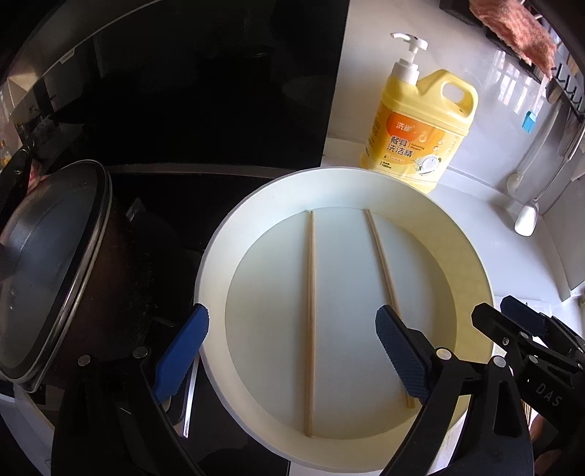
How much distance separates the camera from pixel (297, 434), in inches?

Roughly 5.4 in.

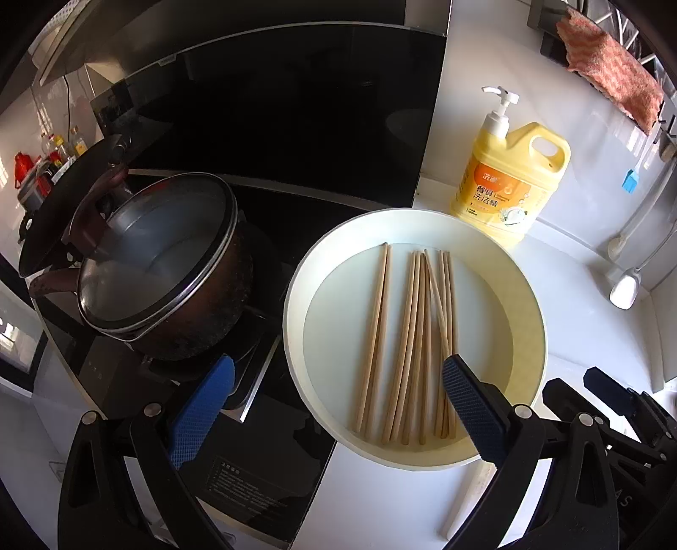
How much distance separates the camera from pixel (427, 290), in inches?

Roughly 12.1 in.

